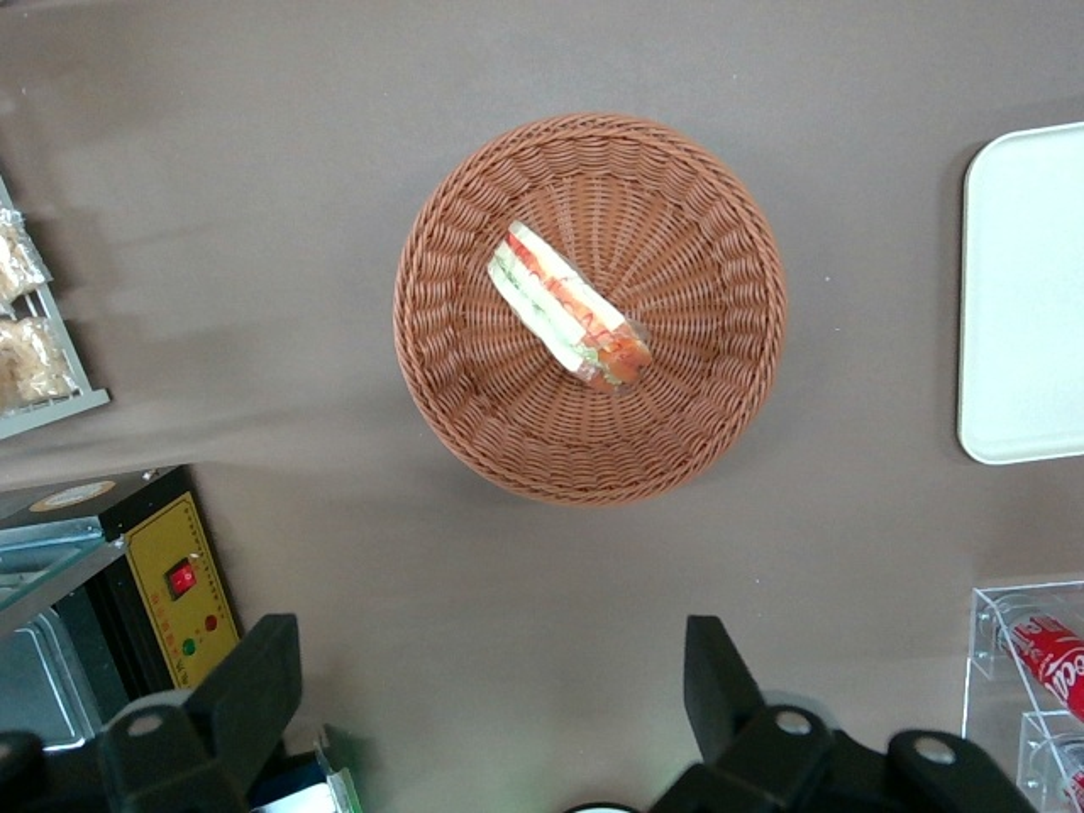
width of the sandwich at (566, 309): 4.9 cm
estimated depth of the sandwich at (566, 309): 43.9 cm
